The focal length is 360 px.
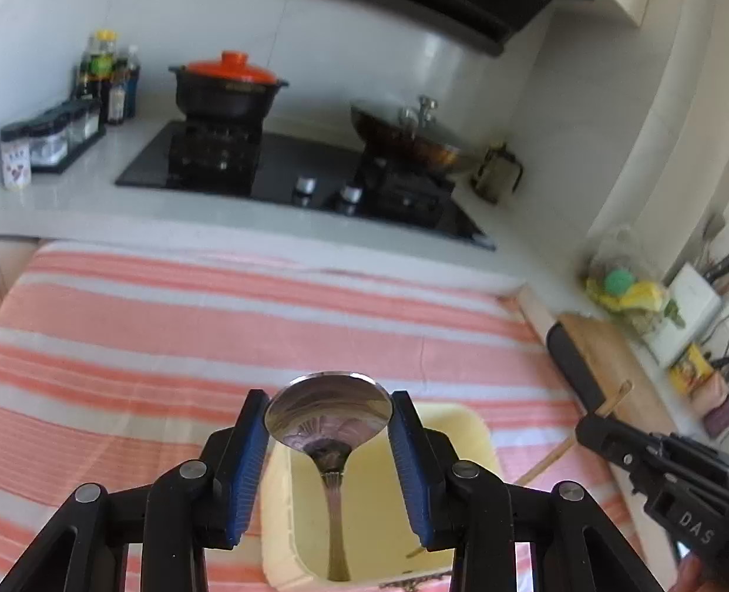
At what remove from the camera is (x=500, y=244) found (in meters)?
0.82

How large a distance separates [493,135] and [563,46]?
42.2 cm

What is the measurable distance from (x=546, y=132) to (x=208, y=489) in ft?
3.83

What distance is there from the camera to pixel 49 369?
0.27 metres

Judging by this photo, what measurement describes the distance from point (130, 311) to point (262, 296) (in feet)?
0.59

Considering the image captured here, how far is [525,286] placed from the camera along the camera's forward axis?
27.81 inches

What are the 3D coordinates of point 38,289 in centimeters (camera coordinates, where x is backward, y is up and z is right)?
(-32.9, 1.4, -41.9)

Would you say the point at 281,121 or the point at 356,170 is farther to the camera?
the point at 281,121

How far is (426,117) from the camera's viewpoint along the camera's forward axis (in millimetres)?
748

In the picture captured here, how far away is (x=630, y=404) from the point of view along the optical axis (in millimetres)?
475

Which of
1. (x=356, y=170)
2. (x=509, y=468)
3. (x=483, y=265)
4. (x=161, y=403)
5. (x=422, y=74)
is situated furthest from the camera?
(x=422, y=74)

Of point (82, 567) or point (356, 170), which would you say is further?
point (356, 170)

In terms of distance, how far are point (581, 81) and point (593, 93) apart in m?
0.07

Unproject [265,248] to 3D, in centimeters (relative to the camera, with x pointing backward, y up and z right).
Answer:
(-51.6, 7.0, -14.4)

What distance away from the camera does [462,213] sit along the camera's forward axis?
2.843 feet

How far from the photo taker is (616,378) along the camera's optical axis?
517mm

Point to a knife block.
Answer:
[693, 302]

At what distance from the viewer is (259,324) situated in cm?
43.9
